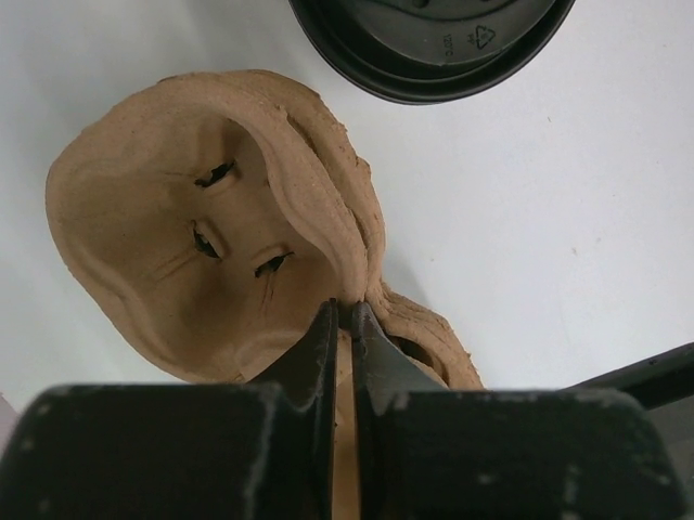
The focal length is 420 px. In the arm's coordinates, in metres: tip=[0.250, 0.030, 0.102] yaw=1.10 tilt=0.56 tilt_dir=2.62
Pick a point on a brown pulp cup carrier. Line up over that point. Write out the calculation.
Brown pulp cup carrier: at (206, 217)
Going straight down, the gripper lands at: (342, 249)
Error right in the image ≈ -0.056 m
Error up in the image ≈ 0.026 m
Image right, in the arm's axes = (cos(yaw), sin(yaw)) = (cos(1.10), sin(1.10)) = (0.454, 0.891)
Image up, in the arm's axes = (-sin(yaw), cos(yaw)) = (-0.891, 0.454)
Move = error right × image right + error up × image up = -0.056 × (0.454, 0.891) + 0.026 × (-0.891, 0.454) = (-0.049, -0.038) m
Target = tip + move = (0.250, 0.030) + (-0.049, -0.038) = (0.201, -0.008) m
Distance to move = √((-0.049)² + (-0.038)²) = 0.062 m
Lined up to begin with (within 0.02 m)? 0.062 ≥ 0.02, so no
